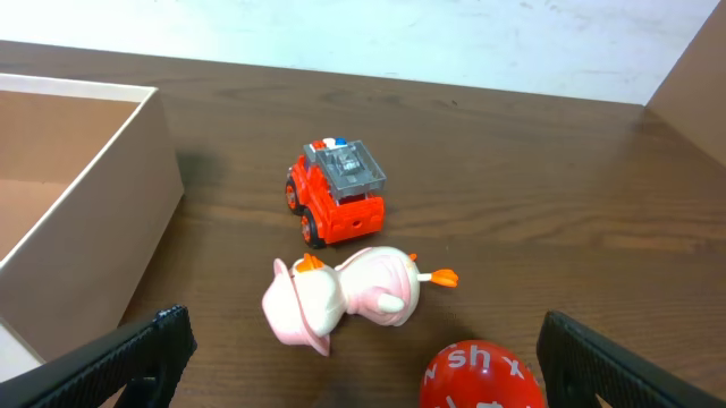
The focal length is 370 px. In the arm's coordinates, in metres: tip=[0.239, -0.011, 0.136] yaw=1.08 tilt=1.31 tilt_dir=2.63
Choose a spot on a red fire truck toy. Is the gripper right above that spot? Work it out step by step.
Red fire truck toy: at (336, 177)
Spot straight below the gripper: below the picture
Offset right in the picture ~ -0.014 m
Offset up in the picture ~ 0.166 m
Picture right, in the arm's axes = (cos(yaw), sin(yaw)) = (cos(1.08), sin(1.08)) = (0.471, 0.882)
Picture up, in the arm's axes = (-sin(yaw), cos(yaw)) = (-0.882, 0.471)
Move = offset right * picture right + offset up * picture up = -0.014 * (0.471, 0.882) + 0.166 * (-0.882, 0.471) = (-0.153, 0.066) m
Target = tip + move = (0.239, -0.011) + (-0.153, 0.066) = (0.086, 0.055) m
Distance to move = sqrt((-0.153)**2 + 0.066**2) = 0.167 m
Lined up (within 0.02 m)? 0.167 >= 0.02, so no
